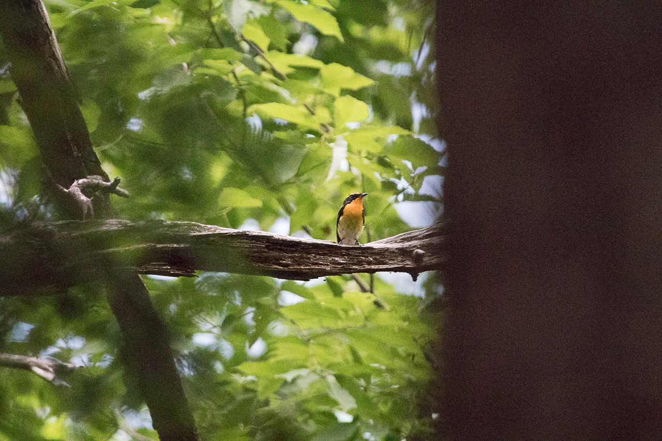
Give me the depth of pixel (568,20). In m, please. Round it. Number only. 0.87
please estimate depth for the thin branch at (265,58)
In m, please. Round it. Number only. 1.63
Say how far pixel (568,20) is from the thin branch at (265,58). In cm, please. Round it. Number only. 83
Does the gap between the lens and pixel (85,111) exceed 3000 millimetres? no
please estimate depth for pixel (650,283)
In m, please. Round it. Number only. 0.84
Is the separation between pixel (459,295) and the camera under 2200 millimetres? yes
